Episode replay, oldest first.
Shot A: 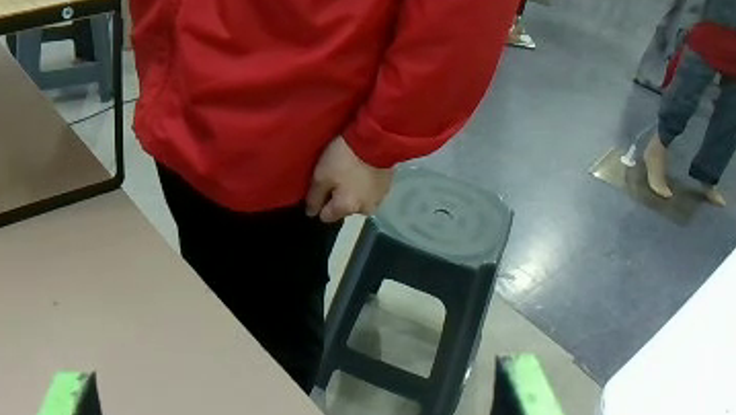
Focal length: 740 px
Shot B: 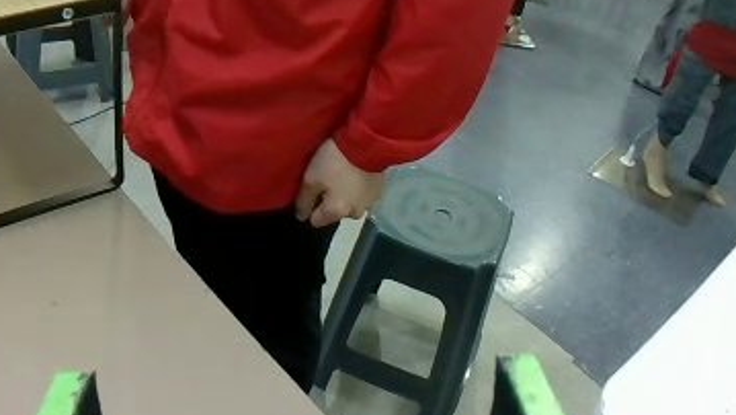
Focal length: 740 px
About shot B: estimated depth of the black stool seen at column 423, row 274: 1.3 metres
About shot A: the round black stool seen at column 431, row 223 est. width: 0.3 metres
